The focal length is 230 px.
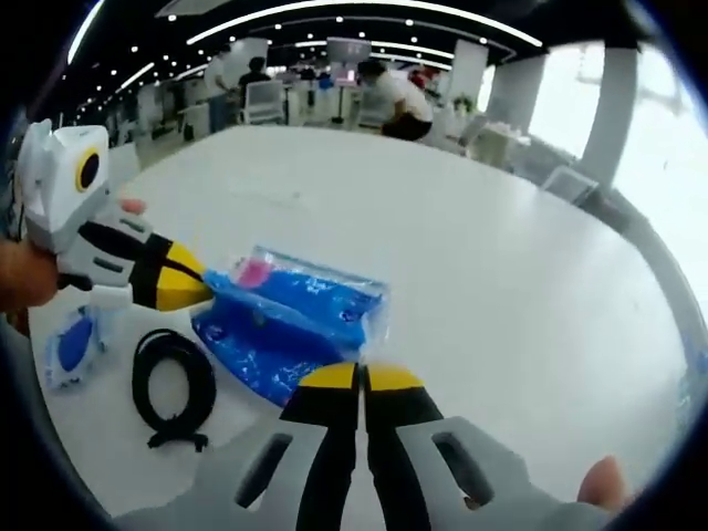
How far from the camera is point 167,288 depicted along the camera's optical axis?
0.375ft

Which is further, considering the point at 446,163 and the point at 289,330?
the point at 446,163

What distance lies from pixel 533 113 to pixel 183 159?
4566 mm

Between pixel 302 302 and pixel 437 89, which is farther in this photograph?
pixel 437 89

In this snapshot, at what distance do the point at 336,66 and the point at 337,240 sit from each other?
3260 mm

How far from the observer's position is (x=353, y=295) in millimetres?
155

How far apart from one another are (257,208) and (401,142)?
0.64 metres

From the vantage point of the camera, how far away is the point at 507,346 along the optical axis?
21.7cm

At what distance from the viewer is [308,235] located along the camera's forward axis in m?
0.33

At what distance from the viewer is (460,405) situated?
17.0 cm

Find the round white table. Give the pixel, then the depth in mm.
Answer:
(499,256), 338 mm

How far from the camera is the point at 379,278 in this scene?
0.916ft

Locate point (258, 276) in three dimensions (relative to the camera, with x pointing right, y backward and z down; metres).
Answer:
(-0.079, -0.174, 0.011)

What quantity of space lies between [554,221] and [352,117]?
3066mm

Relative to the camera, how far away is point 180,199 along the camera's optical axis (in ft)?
1.27

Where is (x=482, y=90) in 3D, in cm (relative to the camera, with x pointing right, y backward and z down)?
(282.0, -369.6, -388.1)

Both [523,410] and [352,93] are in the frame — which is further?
[352,93]

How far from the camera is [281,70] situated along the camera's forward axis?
243.7 centimetres

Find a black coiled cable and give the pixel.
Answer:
(170, 383)

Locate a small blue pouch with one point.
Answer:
[72, 341]
